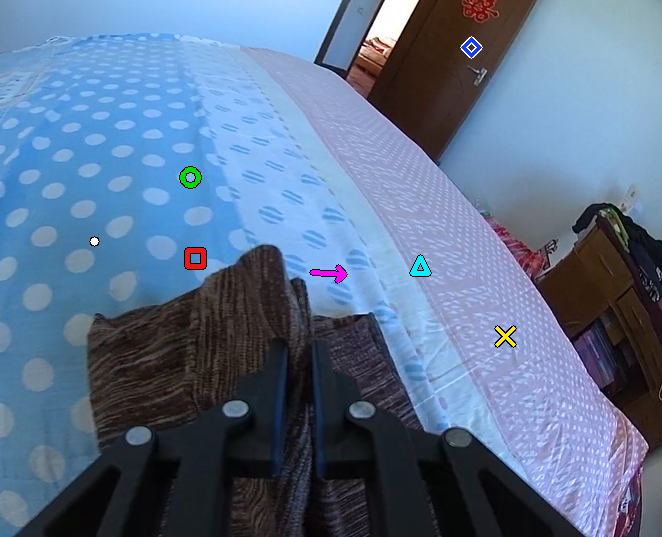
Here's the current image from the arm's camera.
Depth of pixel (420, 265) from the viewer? 44.3 centimetres.
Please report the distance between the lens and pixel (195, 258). 28.3 centimetres.
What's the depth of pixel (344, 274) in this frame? 36.0 centimetres.
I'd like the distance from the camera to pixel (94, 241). 24.5 centimetres.
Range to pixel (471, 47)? 170.1 centimetres.
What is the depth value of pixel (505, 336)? 42.8 centimetres.
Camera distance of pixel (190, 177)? 35.0 centimetres.
